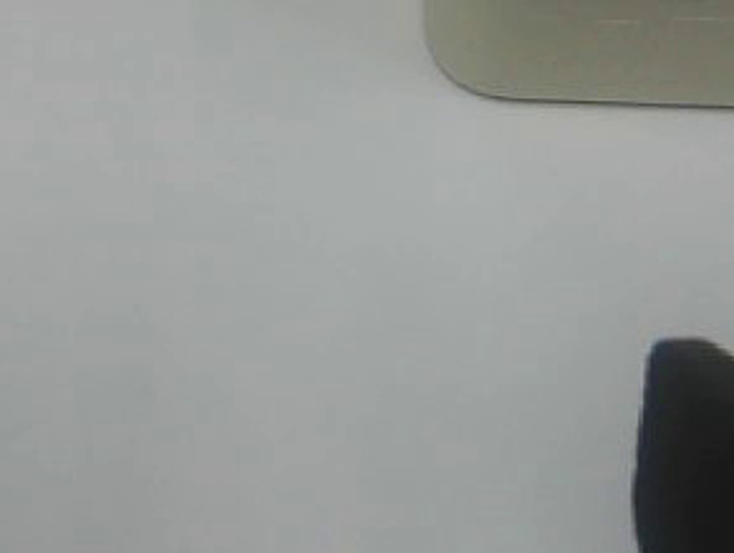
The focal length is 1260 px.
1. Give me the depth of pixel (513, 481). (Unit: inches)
15.3 in.
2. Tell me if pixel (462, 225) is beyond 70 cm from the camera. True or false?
False.
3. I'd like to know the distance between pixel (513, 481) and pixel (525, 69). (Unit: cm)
14.4 cm.
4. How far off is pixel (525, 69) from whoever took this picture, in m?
0.446 m.
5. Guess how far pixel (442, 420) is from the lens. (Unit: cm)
39.7 cm.
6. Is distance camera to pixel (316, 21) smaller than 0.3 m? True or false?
False.
